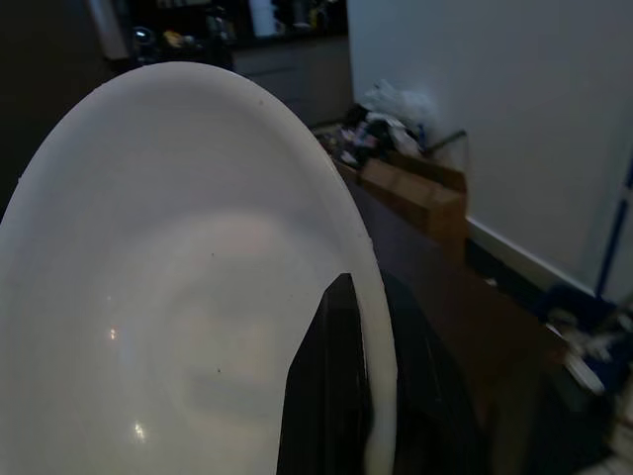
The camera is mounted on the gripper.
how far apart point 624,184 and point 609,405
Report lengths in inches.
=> About 19.1 inches
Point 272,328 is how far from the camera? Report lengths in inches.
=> About 4.8 inches
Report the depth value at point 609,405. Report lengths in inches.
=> About 33.1 inches
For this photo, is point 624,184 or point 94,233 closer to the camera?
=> Point 94,233
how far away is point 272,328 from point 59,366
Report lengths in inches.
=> About 3.0 inches
